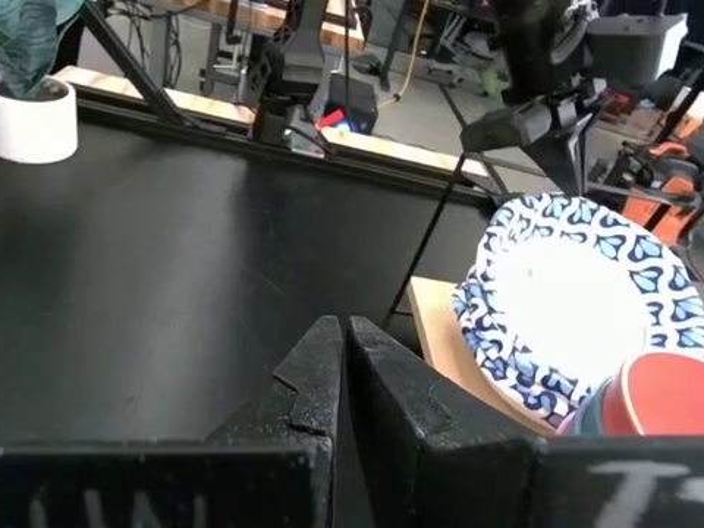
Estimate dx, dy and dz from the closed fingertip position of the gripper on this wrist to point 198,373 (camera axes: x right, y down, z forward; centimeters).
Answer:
(-12.2, 6.8, 26.1)

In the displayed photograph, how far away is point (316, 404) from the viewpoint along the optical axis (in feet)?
0.219

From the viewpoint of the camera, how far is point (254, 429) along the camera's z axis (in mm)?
59

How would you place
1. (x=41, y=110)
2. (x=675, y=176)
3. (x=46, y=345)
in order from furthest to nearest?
(x=675, y=176) → (x=41, y=110) → (x=46, y=345)

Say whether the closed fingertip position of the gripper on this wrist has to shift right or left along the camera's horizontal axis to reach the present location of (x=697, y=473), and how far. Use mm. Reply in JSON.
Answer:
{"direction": "right", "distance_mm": 26}

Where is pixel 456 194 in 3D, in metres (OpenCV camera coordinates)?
(0.164, -0.110, 0.779)

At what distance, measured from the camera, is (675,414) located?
26.7 centimetres

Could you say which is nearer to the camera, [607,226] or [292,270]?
[607,226]

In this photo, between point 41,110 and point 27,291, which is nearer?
point 27,291

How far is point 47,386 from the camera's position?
321mm

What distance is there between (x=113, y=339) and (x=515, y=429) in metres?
0.376

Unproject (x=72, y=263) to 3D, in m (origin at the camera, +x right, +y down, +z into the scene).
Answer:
(-0.260, -0.001, 0.422)

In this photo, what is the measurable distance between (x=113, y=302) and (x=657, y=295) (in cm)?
46.5

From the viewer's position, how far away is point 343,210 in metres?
0.651

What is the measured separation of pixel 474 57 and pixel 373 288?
516.7 centimetres

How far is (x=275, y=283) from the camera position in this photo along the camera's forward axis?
48.6 centimetres

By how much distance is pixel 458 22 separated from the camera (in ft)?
15.904

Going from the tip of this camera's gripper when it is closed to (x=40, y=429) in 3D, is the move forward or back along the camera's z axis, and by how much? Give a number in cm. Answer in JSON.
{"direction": "forward", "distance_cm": 18.7}

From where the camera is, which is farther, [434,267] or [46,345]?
[434,267]

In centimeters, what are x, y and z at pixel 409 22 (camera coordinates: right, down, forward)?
(56.2, -238.4, 478.5)

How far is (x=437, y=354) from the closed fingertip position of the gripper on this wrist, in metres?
0.310

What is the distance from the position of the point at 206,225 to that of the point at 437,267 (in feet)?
0.925

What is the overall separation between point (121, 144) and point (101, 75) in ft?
0.834

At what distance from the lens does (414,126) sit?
3772 mm

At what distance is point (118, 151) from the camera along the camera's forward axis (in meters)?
0.601

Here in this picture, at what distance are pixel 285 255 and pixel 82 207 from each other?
225mm

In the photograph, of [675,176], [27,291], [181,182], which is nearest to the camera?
[27,291]
